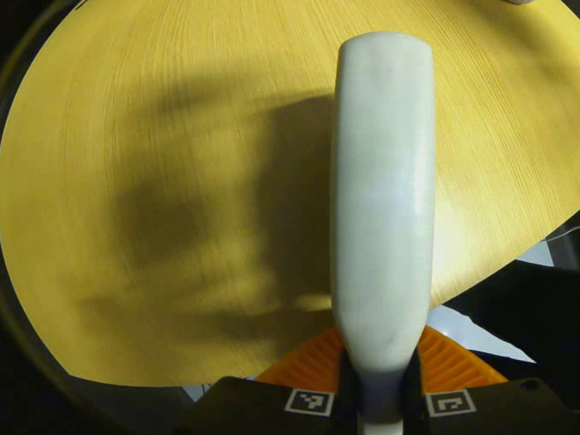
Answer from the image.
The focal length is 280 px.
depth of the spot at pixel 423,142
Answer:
0.073 m
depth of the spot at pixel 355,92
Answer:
0.077 m
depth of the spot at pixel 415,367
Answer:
0.084 m
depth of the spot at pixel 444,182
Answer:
0.140 m
